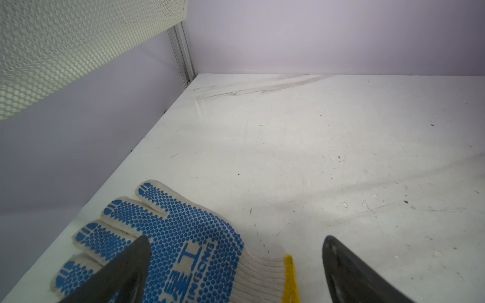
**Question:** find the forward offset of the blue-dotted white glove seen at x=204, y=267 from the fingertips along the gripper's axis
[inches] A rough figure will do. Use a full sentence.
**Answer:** The gripper's remaining advance to be level with the blue-dotted white glove seen at x=204, y=267 is 1 in.

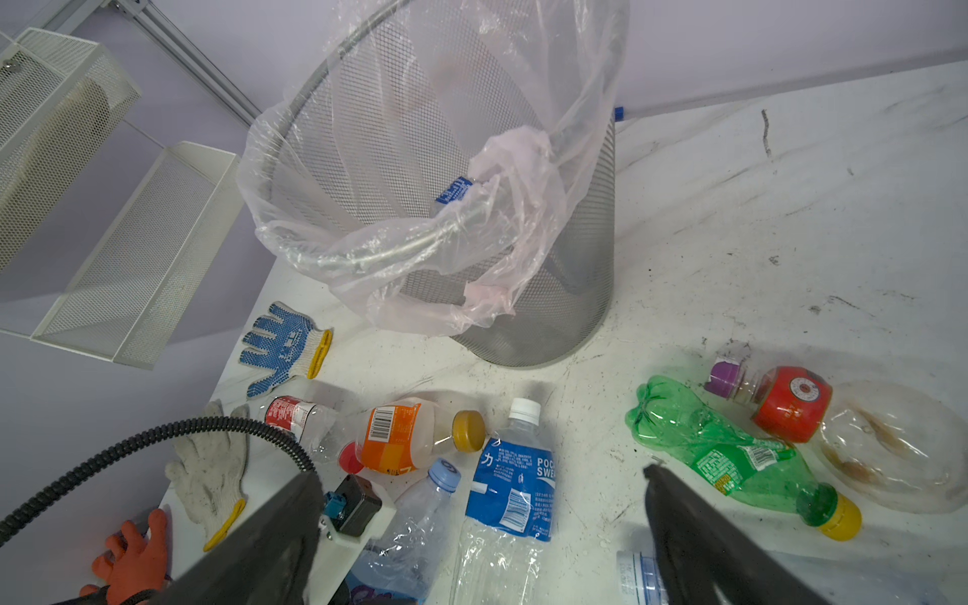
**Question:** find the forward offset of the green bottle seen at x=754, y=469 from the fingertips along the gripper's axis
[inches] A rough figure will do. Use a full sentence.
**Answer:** The gripper's remaining advance to be level with the green bottle seen at x=754, y=469 is 4 in.

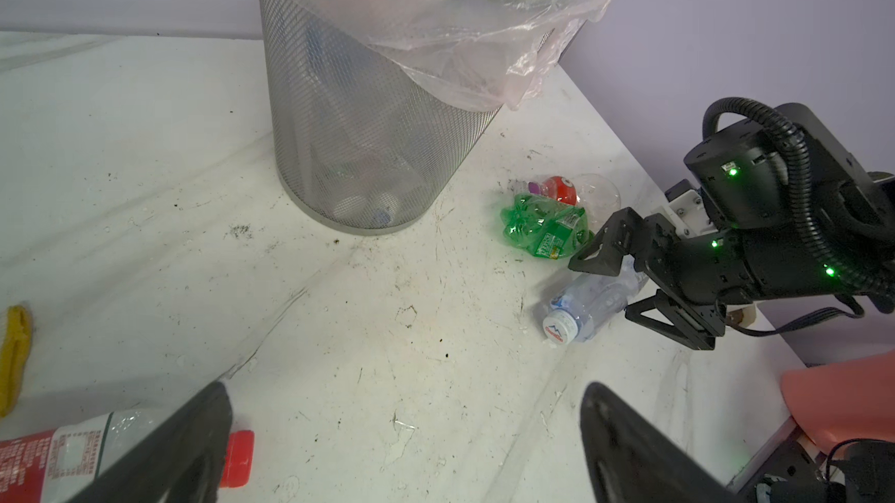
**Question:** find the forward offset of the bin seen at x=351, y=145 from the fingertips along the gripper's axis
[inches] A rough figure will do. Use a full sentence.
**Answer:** The gripper's remaining advance to be level with the bin seen at x=351, y=145 is 9 in.

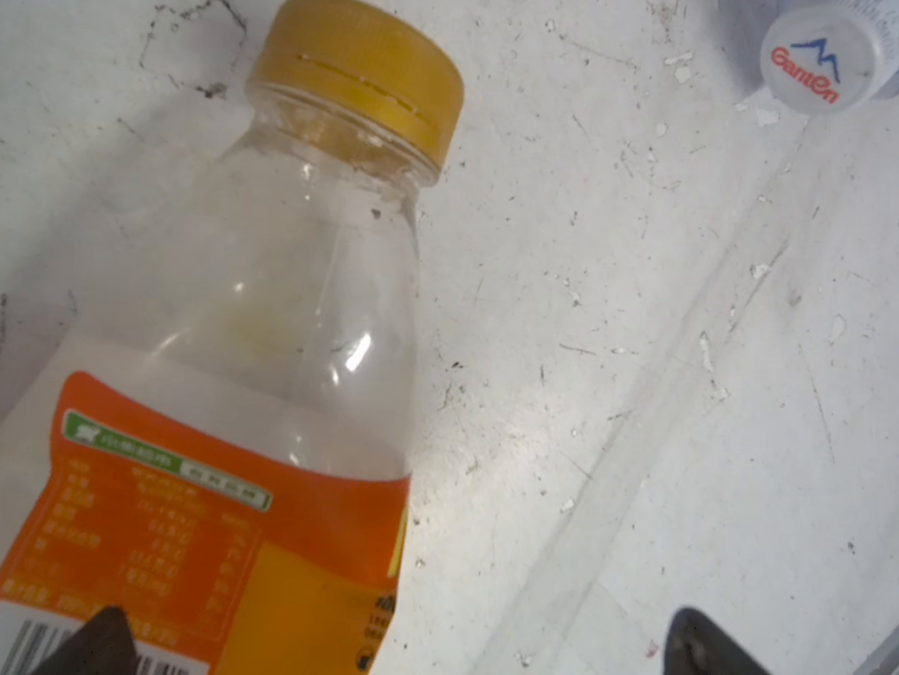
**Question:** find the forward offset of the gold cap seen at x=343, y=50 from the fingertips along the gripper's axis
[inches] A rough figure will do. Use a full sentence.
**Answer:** The gripper's remaining advance to be level with the gold cap seen at x=343, y=50 is 2 in.

